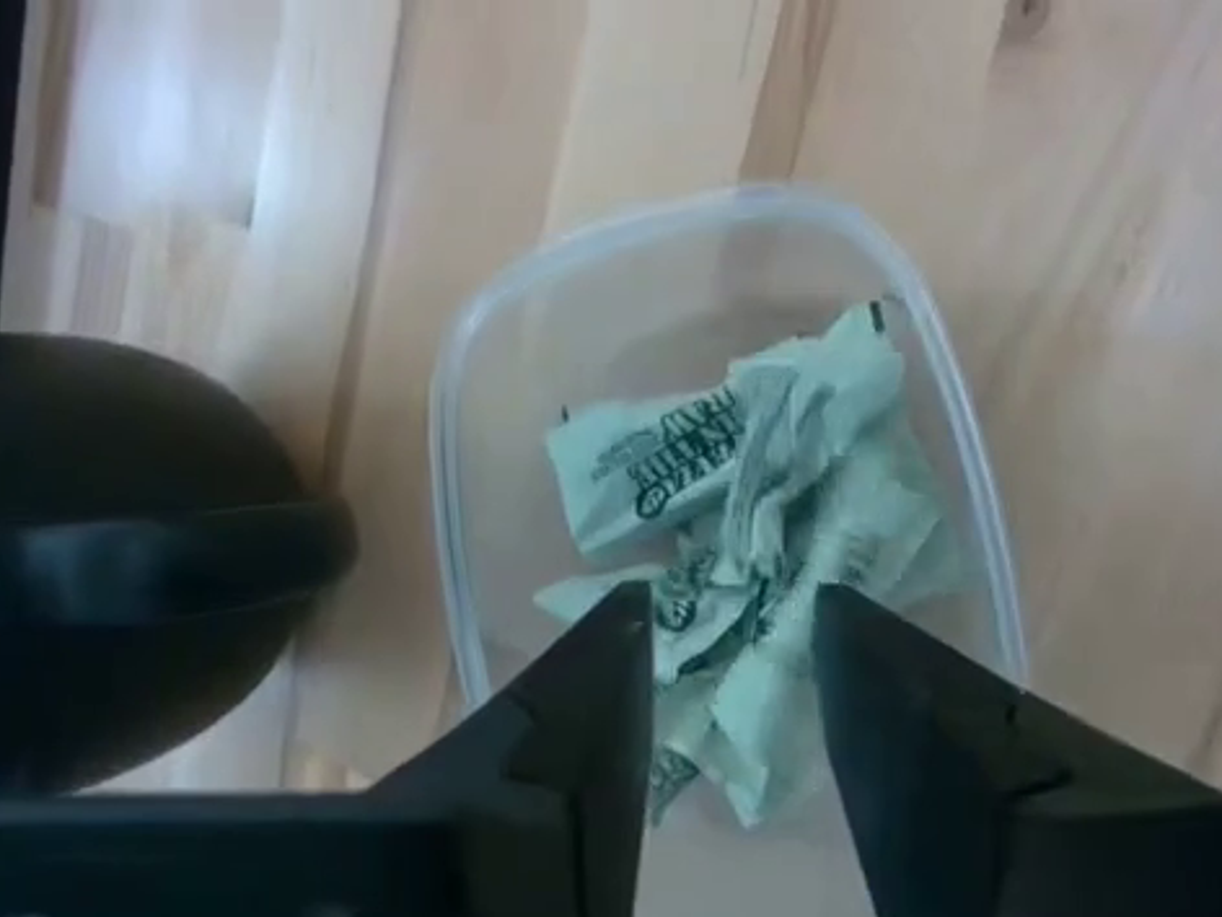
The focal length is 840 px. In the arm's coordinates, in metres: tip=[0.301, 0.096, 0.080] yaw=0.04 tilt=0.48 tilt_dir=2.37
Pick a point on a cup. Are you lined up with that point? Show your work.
Cup: pixel (32, 568)
Going straight down, the gripper lands at: (803, 575)
Gap right in the picture ≈ -0.116 m
Gap up in the picture ≈ 0.005 m
Picture right, in the arm's axes = (cos(yaw), sin(yaw)) = (cos(0.04), sin(0.04)) = (0.999, 0.040)
Picture up, in the arm's axes = (-sin(yaw), cos(yaw)) = (-0.040, 0.999)
Move = gap right × picture right + gap up × picture up = -0.116 × (0.999, 0.040) + 0.005 × (-0.040, 0.999) = (-0.116, 0.000) m
New position = tip + move = (0.301, 0.096) + (-0.116, 0.000) = (0.185, 0.096) m
Distance to move = √((-0.116)² + 0.000²) = 0.116 m
Lined up (within 0.02 m)? 0.116 ≥ 0.02, so no
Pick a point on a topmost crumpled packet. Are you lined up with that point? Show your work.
Topmost crumpled packet: pixel (733, 584)
Going straight down, the gripper lands at: (803, 575)
Gap right in the picture ≈ -0.012 m
Gap up in the picture ≈ -0.002 m
Picture right, in the arm's axes = (cos(yaw), sin(yaw)) = (cos(0.04), sin(0.04)) = (0.999, 0.040)
Picture up, in the arm's axes = (-sin(yaw), cos(yaw)) = (-0.040, 0.999)
Move = gap right × picture right + gap up × picture up = -0.012 × (0.999, 0.040) + (-0.002) × (-0.040, 0.999) = (-0.012, -0.002) m
New position = tip + move = (0.301, 0.096) + (-0.012, -0.002) = (0.289, 0.094) m
Distance to move = √((-0.012)² + (-0.002)²) = 0.012 m
Lined up (within 0.02 m)? 0.012 < 0.02, so yes
